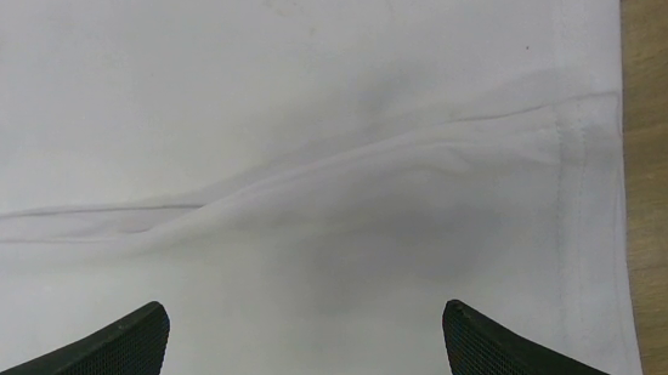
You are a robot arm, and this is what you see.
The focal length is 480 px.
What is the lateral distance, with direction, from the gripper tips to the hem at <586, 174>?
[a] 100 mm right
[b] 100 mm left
a
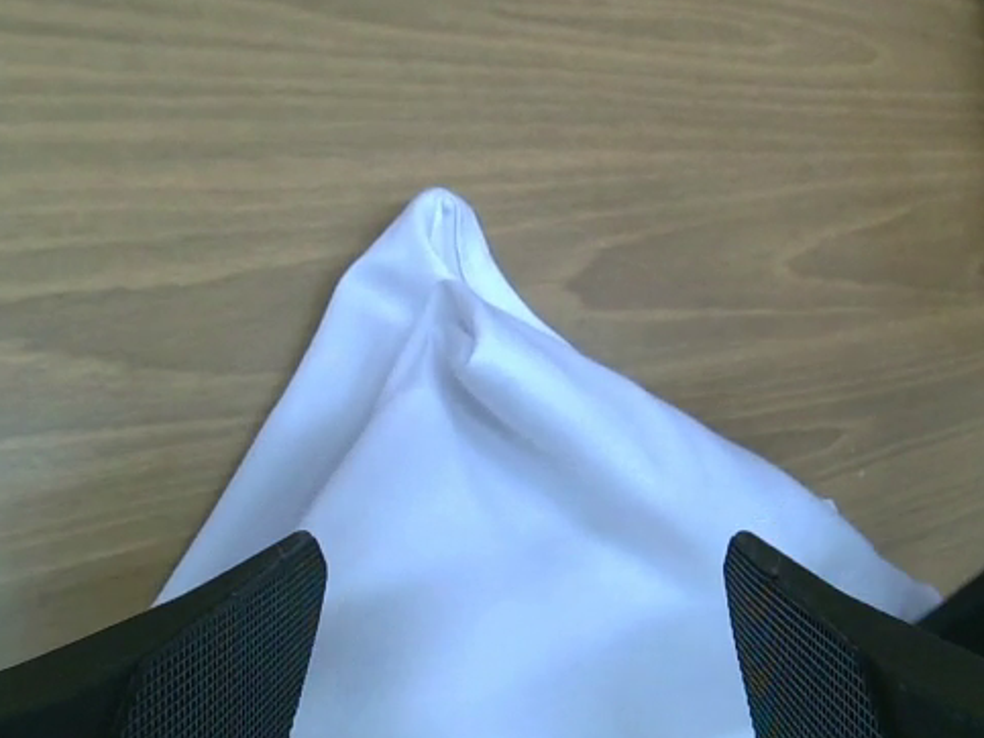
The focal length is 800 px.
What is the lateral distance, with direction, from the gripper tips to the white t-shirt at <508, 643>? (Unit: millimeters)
7 mm left
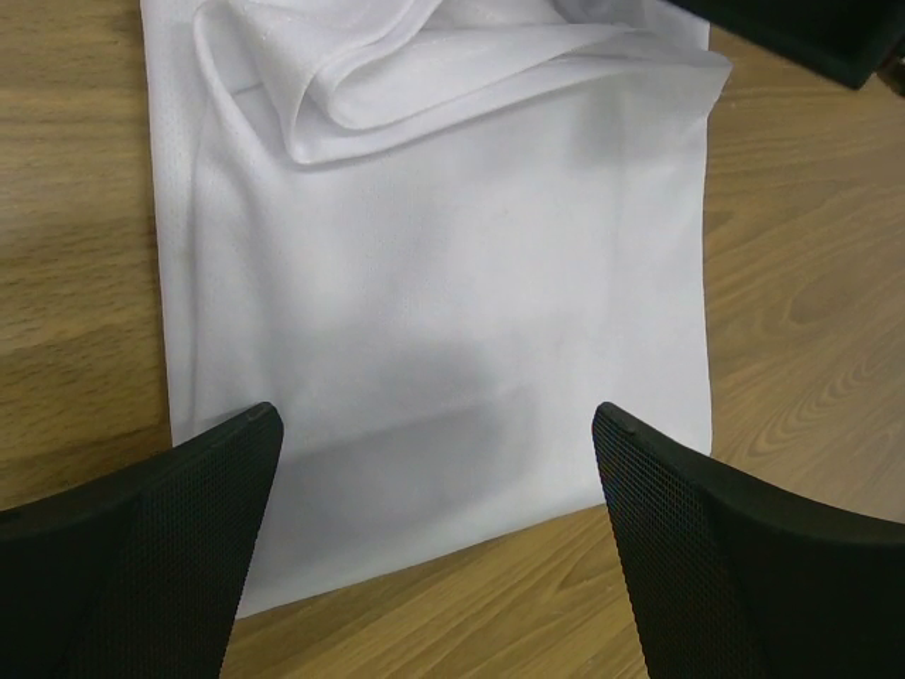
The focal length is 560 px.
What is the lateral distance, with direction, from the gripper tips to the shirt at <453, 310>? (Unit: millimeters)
5 mm right
